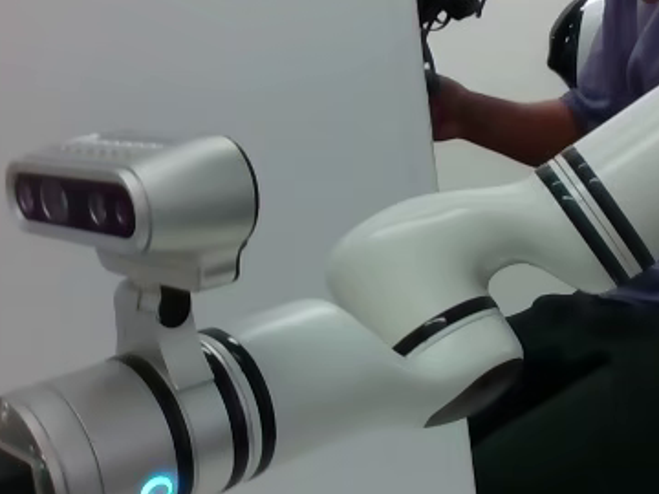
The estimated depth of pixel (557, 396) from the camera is 105.9 cm.
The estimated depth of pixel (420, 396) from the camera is 53.1 cm.
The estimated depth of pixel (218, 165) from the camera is 41.0 cm.
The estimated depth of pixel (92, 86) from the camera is 83.0 cm.
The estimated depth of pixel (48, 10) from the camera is 83.1 cm.
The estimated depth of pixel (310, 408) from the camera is 48.2 cm.
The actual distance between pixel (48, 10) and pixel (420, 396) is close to 46.0 cm.
